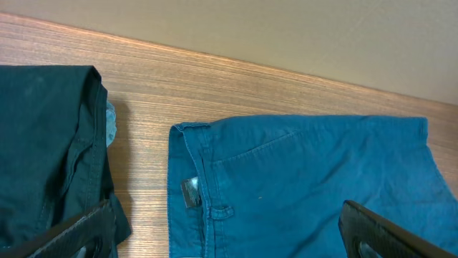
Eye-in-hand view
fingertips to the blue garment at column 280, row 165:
26.1 cm
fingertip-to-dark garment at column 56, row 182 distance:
20.6 cm
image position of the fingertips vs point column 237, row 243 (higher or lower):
higher
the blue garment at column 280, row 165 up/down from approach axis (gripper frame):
12.7 cm down
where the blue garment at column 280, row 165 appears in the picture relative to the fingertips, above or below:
above
